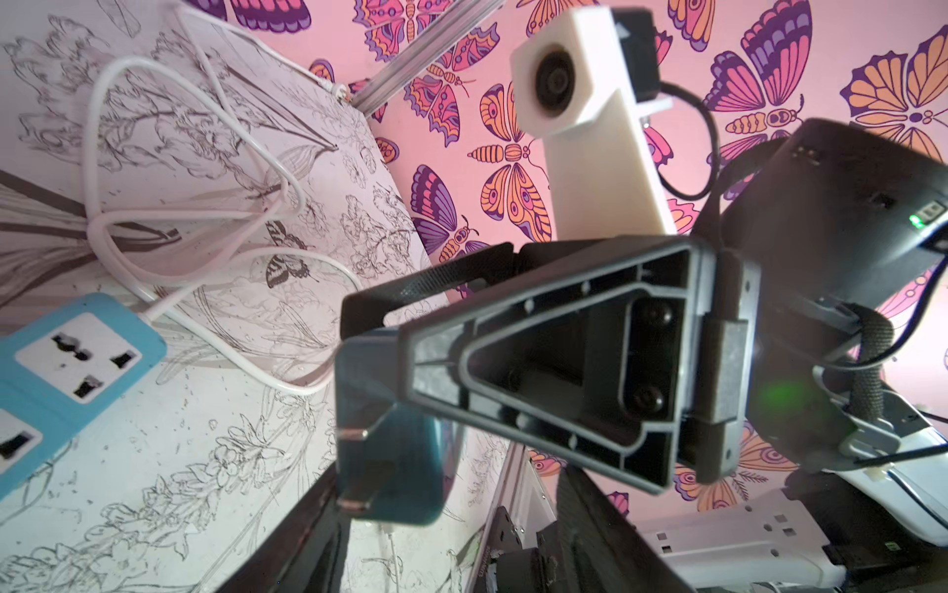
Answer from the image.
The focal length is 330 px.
Operator: Forward distance along the gripper's pointing direction, fingertips to the blue power strip at 66,360, in cm? Just the number.
Robot: 6.8
Operator: Is the target, the blue power strip at 66,360, left or right of where the fingers are?
Robot: left
